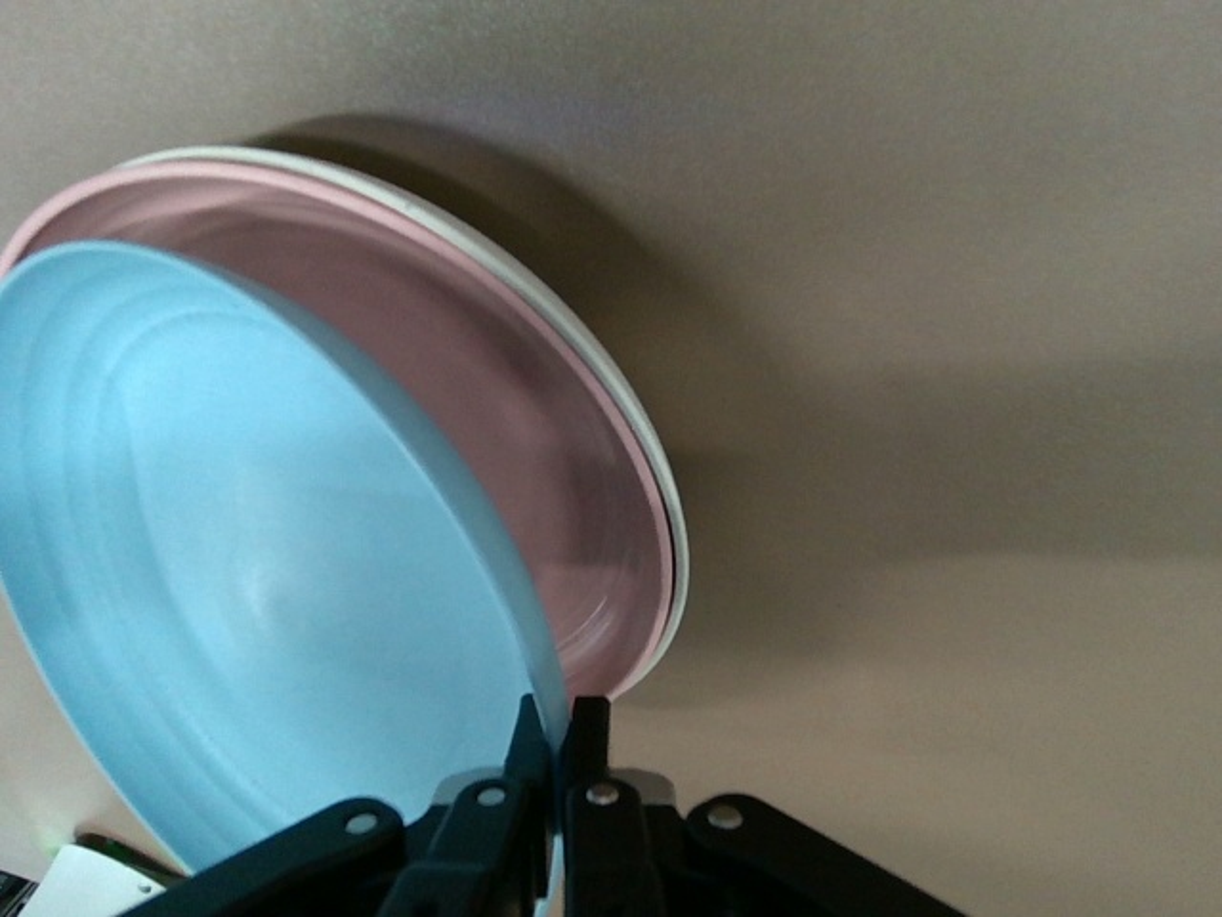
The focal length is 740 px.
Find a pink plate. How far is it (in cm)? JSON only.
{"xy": [518, 442], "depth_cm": 17.7}
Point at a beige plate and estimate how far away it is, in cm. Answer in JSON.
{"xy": [653, 447], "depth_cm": 15.1}
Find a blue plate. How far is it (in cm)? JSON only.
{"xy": [249, 595], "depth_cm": 19.4}
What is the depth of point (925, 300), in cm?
15.5
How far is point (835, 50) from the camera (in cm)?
13.3
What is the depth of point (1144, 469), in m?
0.161
